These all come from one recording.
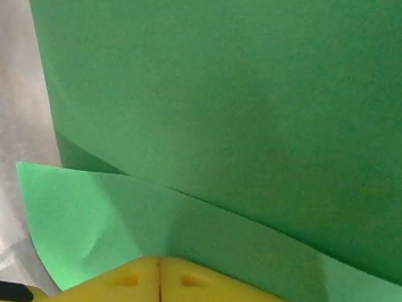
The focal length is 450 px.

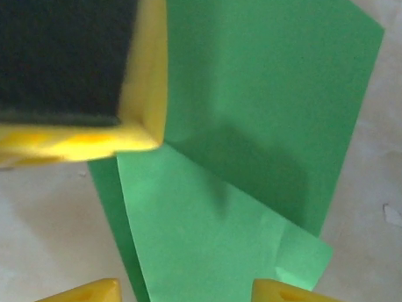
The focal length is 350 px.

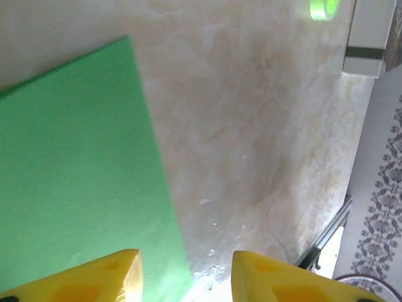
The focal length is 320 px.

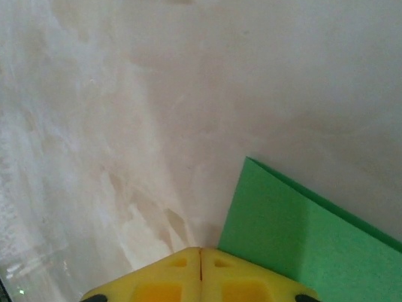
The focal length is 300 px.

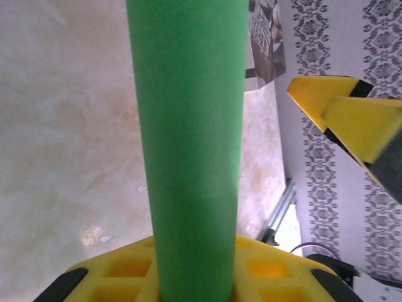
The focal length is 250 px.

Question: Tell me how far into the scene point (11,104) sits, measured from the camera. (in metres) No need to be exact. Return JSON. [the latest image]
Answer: {"estimate_m": 0.14}

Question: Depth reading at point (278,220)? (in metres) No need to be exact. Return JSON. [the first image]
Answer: {"estimate_m": 0.07}

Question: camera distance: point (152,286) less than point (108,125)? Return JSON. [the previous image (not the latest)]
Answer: {"estimate": true}

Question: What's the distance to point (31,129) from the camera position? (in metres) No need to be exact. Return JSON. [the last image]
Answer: {"estimate_m": 0.15}

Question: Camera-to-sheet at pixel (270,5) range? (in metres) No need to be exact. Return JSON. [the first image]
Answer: {"estimate_m": 0.06}

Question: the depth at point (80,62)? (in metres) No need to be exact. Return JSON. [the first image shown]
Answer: {"estimate_m": 0.10}

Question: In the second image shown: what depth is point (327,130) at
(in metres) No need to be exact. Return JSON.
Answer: {"estimate_m": 0.14}

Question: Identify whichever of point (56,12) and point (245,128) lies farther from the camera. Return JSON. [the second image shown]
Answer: {"estimate": "point (245,128)"}

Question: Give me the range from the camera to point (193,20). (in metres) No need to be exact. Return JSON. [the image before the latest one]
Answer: {"estimate_m": 0.08}

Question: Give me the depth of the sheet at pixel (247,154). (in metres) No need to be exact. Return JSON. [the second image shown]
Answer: {"estimate_m": 0.14}

